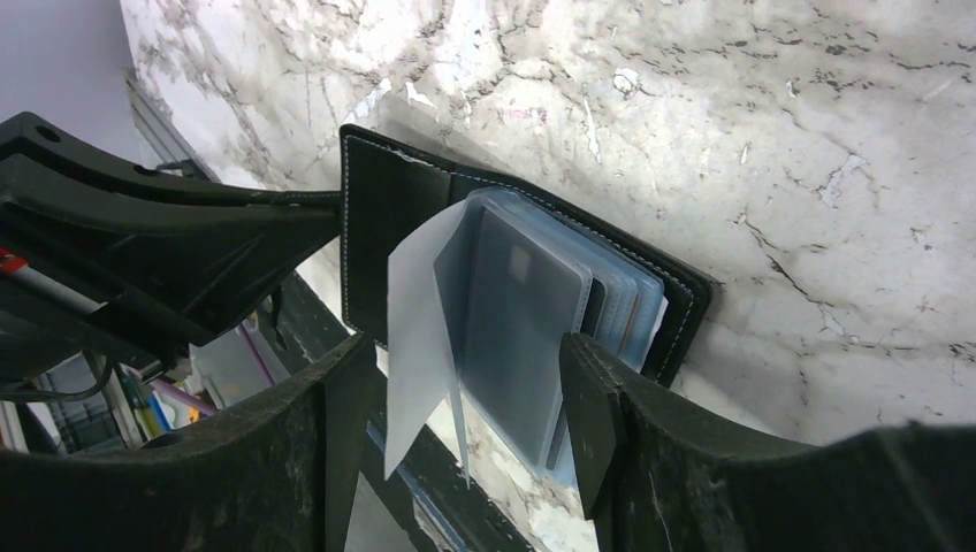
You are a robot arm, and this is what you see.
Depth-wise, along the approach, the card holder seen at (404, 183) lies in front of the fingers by 7.1 centimeters.
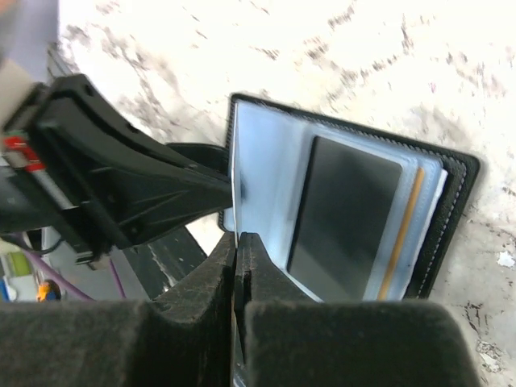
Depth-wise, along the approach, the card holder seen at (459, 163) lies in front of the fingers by 1.7 centimeters.
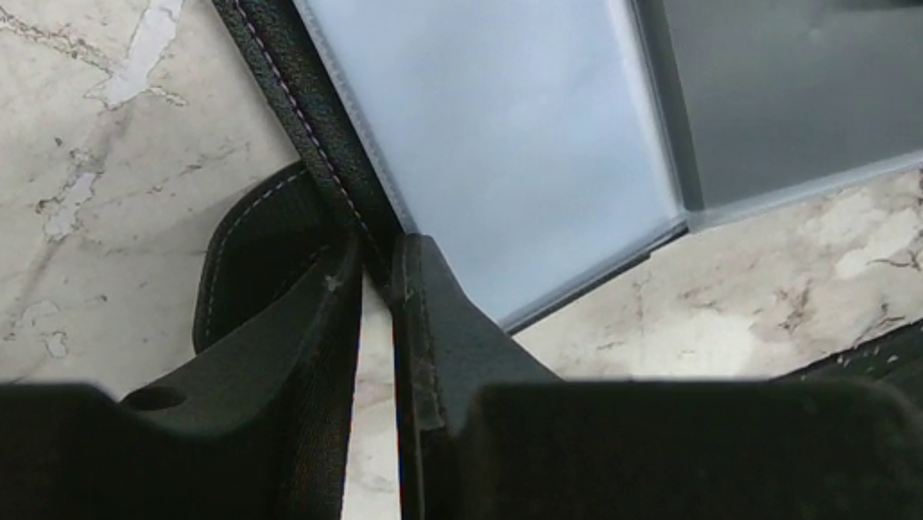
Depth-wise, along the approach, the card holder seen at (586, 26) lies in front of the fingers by 3.3 centimeters.
